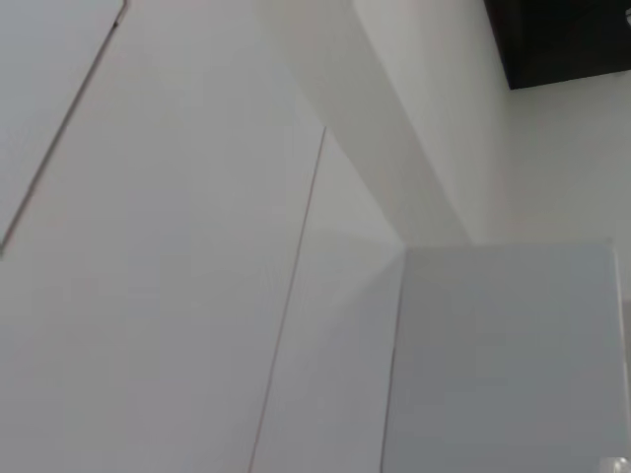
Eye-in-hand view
Input: What is the depth value of the spot at pixel (x=482, y=376), in meters?
Output: 1.09 metres
Input: the spot at pixel (x=45, y=54) vs the spot at pixel (x=225, y=63), which is further away
Output: The spot at pixel (x=225, y=63)
Input: is the camera less than 0.28 metres away from the spot at pixel (x=35, y=117)
Yes or no?
Output: No
Input: What's the depth to the spot at pixel (x=375, y=137), in meters?
Output: 1.33 metres
Input: How far from the camera would you say the spot at pixel (x=393, y=445) is, in meters?
Output: 1.09 metres
